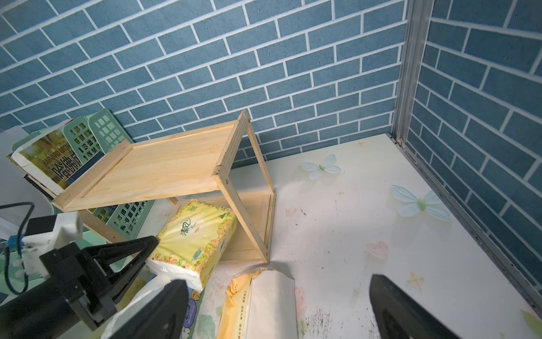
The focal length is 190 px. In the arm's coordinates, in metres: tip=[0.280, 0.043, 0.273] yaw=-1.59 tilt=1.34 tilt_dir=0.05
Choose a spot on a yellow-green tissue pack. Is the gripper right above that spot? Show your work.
Yellow-green tissue pack: pixel (194, 237)
Where the gripper would land: below the image
Offset right in the image ~ -0.162 m
Offset up in the image ~ 0.128 m
Image right, in the arm's axes = (cos(yaw), sin(yaw)) = (cos(-1.59), sin(-1.59)) = (-0.019, -1.000)
Image up, in the arm's axes = (-sin(yaw), cos(yaw)) = (1.000, -0.019)
Move = offset right * image right + offset up * image up = -0.162 * (-0.019, -1.000) + 0.128 * (1.000, -0.019) = (0.131, 0.160) m
New position = tip + move = (0.280, 0.043) + (0.131, 0.160) = (0.411, 0.203) m
Length of the move = sqrt(0.131**2 + 0.160**2) = 0.207 m
Lined up (within 0.02 m)? 0.207 >= 0.02, so no
